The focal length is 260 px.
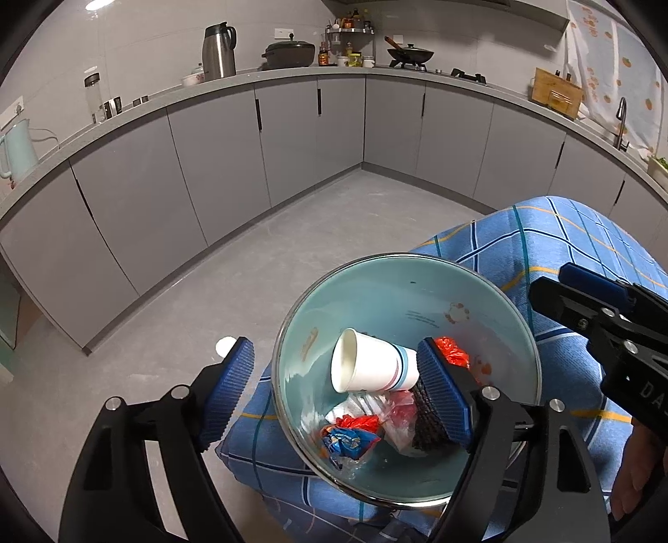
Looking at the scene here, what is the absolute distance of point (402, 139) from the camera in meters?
1.43

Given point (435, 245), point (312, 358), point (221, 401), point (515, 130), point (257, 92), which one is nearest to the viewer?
point (221, 401)

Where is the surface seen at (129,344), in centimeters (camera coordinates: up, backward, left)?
(-29.1, -79.1, 85.2)

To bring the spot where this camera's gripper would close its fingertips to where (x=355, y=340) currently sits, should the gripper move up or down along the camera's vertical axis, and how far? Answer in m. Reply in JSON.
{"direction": "down", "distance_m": 0.034}

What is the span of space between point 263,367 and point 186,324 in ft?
1.25

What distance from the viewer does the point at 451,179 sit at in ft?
4.57

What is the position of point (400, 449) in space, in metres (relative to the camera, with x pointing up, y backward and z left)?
(-0.193, -0.231, -0.073)

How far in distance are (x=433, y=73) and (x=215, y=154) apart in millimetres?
1306

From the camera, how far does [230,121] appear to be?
0.84 metres

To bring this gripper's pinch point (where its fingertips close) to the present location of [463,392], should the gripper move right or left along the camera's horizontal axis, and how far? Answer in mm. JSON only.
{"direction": "right", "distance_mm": 43}

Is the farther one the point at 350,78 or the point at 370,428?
the point at 350,78

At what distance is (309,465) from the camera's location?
12.1 cm

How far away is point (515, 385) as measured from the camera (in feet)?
0.56

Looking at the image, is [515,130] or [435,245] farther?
[515,130]

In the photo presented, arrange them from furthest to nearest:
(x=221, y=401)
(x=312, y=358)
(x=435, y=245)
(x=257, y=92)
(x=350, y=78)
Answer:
(x=350, y=78)
(x=257, y=92)
(x=435, y=245)
(x=312, y=358)
(x=221, y=401)

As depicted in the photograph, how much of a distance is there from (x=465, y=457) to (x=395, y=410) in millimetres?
101

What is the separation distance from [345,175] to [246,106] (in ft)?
3.11

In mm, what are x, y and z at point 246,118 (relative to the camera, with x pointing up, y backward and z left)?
(656, -895, 368)

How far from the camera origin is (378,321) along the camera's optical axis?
1.010ft

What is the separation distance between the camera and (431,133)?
128.3 cm

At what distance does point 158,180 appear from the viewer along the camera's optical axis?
0.73 metres

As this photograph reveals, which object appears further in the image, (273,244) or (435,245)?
(273,244)

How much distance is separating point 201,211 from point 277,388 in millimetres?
1021

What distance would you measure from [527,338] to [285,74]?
1.25 meters

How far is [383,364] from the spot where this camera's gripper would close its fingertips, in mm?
137

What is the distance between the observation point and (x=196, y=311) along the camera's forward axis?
0.93m

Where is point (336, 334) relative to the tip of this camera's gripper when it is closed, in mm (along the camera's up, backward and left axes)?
(-33, -154, -3)
